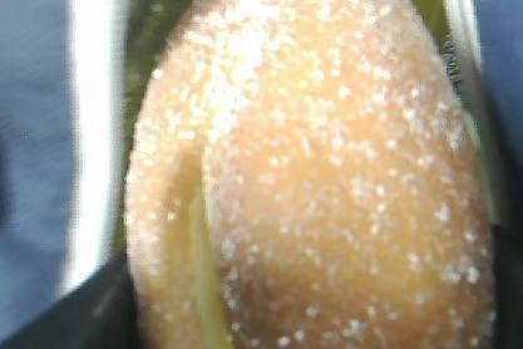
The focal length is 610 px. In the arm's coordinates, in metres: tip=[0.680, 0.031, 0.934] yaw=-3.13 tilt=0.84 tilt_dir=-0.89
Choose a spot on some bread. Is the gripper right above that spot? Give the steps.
Bread: at (309, 226)
Spot straight below the gripper: (318, 266)
Offset right in the image ≈ 0.023 m
Offset up in the image ≈ 0.006 m
Image right, in the arm's axes = (cos(yaw), sin(yaw)) = (cos(-3.13), sin(-3.13)) = (-1.000, -0.012)
Image up, in the arm's axes = (-sin(yaw), cos(yaw)) = (0.012, -1.000)
Move = offset right × image right + offset up × image up = 0.023 × (-1.000, -0.012) + 0.006 × (0.012, -1.000) = (-0.023, -0.006) m
Target = tip + move = (0.680, 0.031) + (-0.023, -0.006) = (0.657, 0.025) m
Distance to move = √((-0.023)² + (-0.006)²) = 0.024 m
Lined up (within 0.02 m)? 0.024 ≥ 0.02, so no
